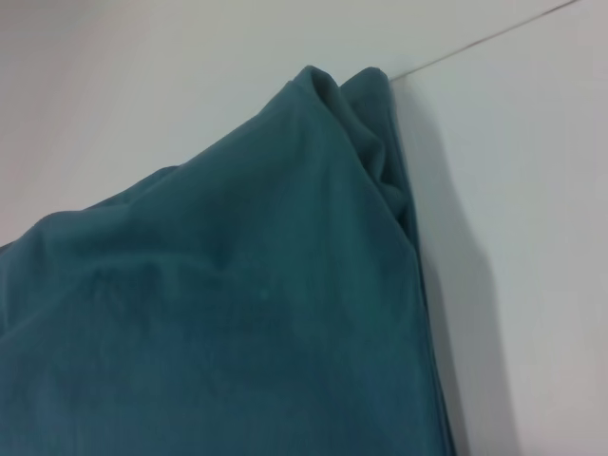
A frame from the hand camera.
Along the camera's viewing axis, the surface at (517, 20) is 32.6 centimeters out.
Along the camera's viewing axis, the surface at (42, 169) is 49.5 centimeters out.
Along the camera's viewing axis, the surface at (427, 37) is 35.4 centimeters out.
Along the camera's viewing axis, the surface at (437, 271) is 26.1 centimeters out.
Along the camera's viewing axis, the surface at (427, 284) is 26.0 centimeters out.
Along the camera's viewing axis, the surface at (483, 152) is 28.5 centimeters out.
